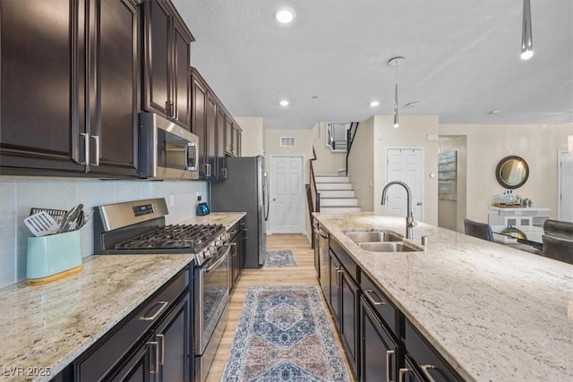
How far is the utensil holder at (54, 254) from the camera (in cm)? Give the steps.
Edges: (26, 257), (82, 257)
Real size ≈ 24.4 cm
Apparent size = 82 - 26 = 56 px
Focal length ≈ 250 px
Distance = focal length · real size / apparent size = 250 · 24.4 / 56 = 108.9 cm
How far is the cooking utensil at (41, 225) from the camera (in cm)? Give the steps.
Edges: (25, 224), (58, 224)
Real size ≈ 14.9 cm
Apparent size = 58 - 25 = 33 px
Distance = focal length · real size / apparent size = 250 · 14.9 / 33 = 112.9 cm
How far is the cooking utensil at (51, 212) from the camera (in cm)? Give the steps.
Edges: (30, 209), (64, 217)
Real size ≈ 16.6 cm
Apparent size = √((64 - 30)² + (217 - 209)²) = 35 px
Distance = focal length · real size / apparent size = 250 · 16.6 / 35 = 118.6 cm
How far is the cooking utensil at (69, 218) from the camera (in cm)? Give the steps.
Edges: (82, 203), (58, 232)
Real size ≈ 18.1 cm
Apparent size = √((82 - 58)² + (232 - 203)²) = 38 px
Distance = focal length · real size / apparent size = 250 · 18.1 / 38 = 119.1 cm
